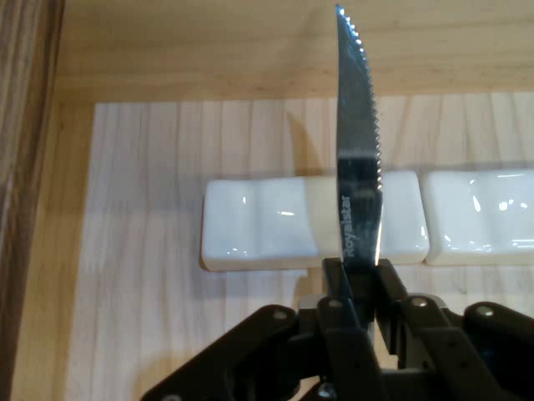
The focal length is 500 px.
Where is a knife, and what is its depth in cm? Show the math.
Location: (360, 167)
Endpoints: (336, 138), (378, 137)
Size in pixels = √((378 - 336)² + (138 - 137)²) = 42 px
Actual size ≈ 1.4 cm
Depth = focal length · actual size / size in pixels = 500 · 1.4 / 42 = 16.7 cm
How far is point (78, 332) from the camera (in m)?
0.25
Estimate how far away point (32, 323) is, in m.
0.25
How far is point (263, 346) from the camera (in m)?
0.12
